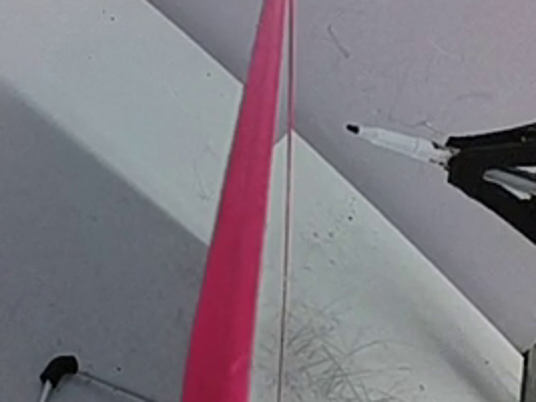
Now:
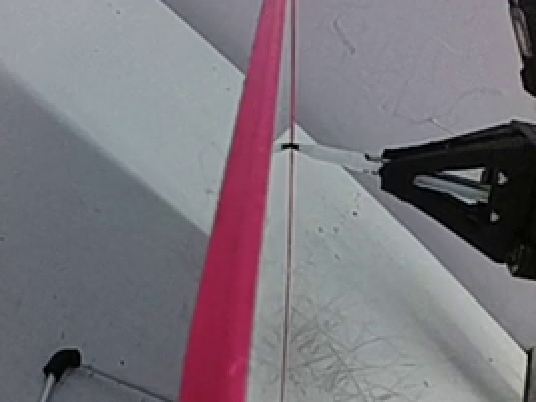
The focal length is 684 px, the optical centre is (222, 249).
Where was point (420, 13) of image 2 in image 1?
[414, 17]
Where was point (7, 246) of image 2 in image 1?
[2, 253]
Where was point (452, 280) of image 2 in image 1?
[448, 283]
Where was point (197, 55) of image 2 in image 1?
[192, 61]
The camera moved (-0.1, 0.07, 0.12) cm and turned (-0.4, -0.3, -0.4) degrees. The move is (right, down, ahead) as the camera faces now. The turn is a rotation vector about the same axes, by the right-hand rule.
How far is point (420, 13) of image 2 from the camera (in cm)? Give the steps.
Same point in image 1: (414, 17)
Lens distortion: too large to triangulate
Depth by eye ≈ 73.0 cm
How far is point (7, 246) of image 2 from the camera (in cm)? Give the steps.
Same point in image 1: (2, 253)
Lens distortion: too large to triangulate
Depth by eye ≈ 43.0 cm
